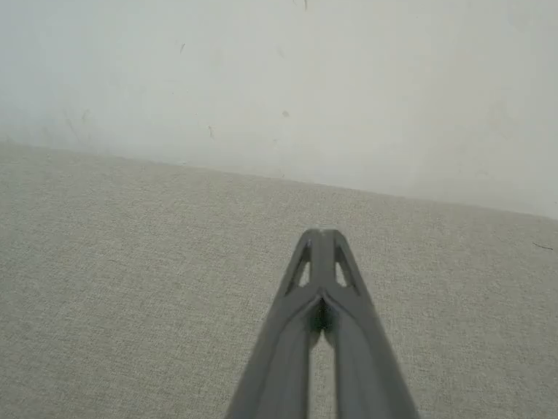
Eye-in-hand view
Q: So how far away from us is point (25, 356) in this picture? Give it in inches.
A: 10 in.
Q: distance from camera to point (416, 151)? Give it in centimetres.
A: 52 cm.
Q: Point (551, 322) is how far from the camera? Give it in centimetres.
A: 28 cm.
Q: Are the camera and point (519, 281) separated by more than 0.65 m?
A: No.
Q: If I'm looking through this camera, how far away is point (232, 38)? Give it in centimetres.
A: 50 cm.
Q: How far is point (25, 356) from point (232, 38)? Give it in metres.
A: 0.43 m.
